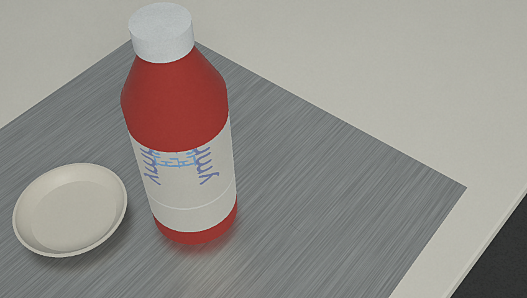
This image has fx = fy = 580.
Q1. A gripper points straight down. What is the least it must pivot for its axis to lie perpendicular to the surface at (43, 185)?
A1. 49 degrees.

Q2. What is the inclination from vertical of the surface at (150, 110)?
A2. 26 degrees.

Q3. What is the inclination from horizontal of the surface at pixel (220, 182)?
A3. 90 degrees.

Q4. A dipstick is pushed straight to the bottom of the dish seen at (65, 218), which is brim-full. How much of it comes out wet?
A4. 1 cm.

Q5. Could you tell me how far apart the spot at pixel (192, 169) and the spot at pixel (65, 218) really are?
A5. 12 cm.

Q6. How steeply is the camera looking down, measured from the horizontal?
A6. 50 degrees.

